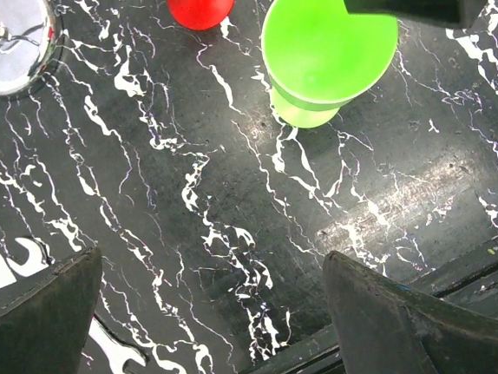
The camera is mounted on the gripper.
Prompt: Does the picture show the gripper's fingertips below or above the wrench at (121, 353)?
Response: Above.

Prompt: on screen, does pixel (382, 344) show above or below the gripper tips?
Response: Below.

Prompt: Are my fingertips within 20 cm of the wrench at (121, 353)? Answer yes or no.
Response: No.

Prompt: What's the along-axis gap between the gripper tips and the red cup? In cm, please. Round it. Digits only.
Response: 33

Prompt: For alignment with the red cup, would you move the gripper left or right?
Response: left

